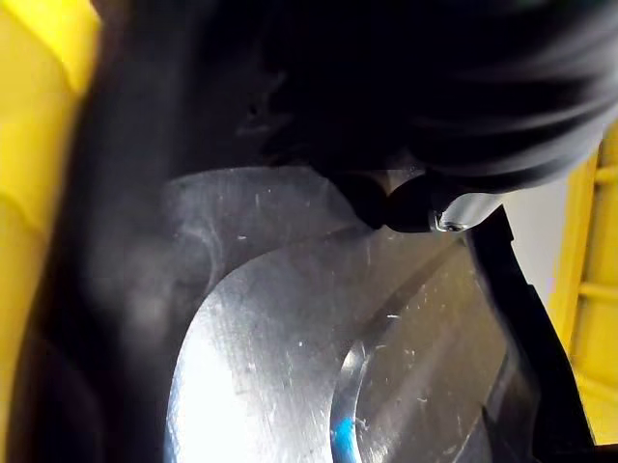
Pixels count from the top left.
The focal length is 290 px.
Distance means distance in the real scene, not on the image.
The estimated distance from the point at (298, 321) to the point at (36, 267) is seven centimetres.
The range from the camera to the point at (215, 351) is seven centimetres.
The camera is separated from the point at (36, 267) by six centimetres.
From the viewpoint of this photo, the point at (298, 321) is nine centimetres away.
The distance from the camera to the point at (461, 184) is eight centimetres.
